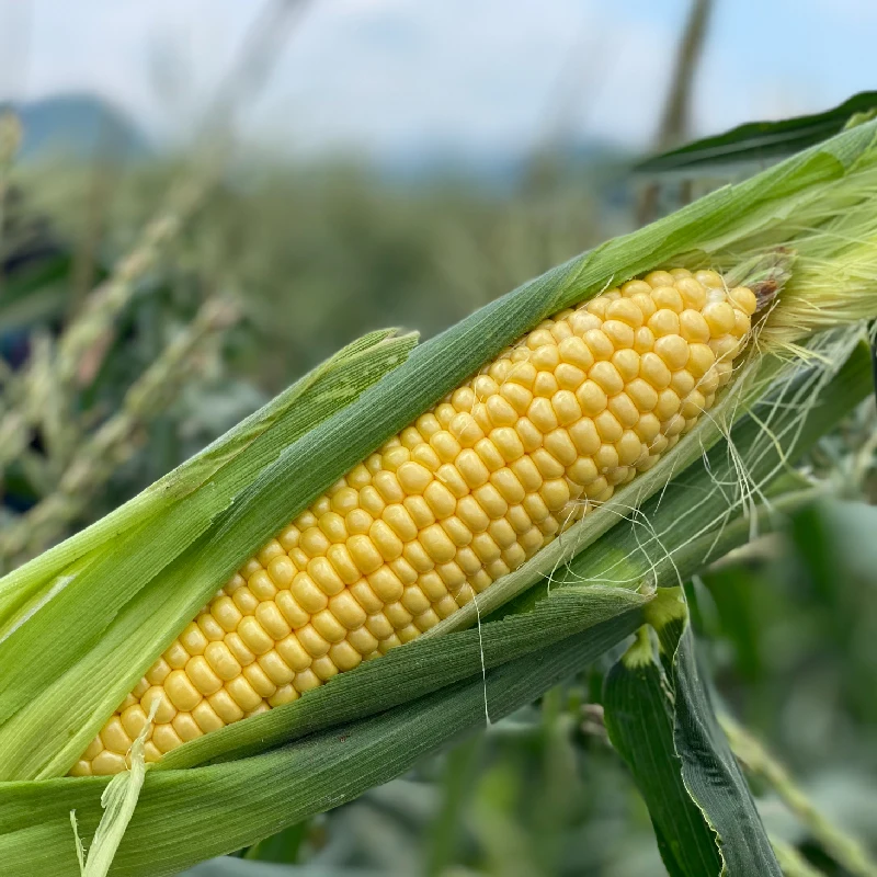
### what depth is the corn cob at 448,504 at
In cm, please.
I'd say 26.7 cm.

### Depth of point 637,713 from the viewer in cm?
It's 29.2 cm away.

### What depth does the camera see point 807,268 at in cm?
Estimated at 27.6 cm.

